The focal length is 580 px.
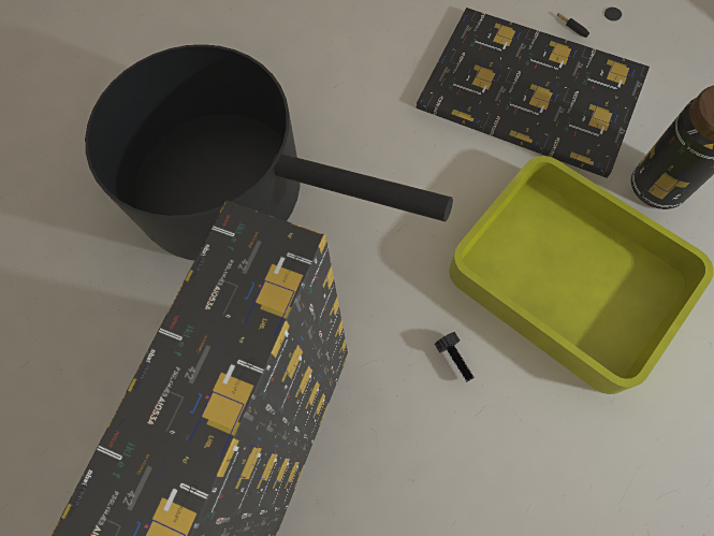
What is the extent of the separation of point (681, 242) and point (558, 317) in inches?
5.45

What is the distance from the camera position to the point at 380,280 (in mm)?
615

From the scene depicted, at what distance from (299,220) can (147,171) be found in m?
0.19

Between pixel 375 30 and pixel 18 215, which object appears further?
pixel 375 30

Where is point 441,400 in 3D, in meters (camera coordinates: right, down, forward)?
(0.083, 0.129, 0.570)

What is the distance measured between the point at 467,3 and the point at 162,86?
0.40 meters

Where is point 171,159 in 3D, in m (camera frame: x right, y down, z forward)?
(-0.218, -0.127, 0.671)

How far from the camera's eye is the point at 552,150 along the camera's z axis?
652mm

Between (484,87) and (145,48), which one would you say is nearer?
(484,87)

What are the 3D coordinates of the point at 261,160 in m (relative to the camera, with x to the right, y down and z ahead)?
(-0.111, -0.125, 0.667)

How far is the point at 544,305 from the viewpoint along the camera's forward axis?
598 mm

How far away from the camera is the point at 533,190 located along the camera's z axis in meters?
0.65

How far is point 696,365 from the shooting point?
575 mm

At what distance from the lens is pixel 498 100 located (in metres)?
0.68

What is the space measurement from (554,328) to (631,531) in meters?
0.19

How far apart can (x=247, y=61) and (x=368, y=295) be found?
0.27 metres

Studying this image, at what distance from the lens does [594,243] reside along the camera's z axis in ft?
2.04

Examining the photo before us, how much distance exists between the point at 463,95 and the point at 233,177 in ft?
0.94

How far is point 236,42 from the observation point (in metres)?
0.73

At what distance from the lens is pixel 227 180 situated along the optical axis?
2.161 ft

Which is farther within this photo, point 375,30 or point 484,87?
point 375,30
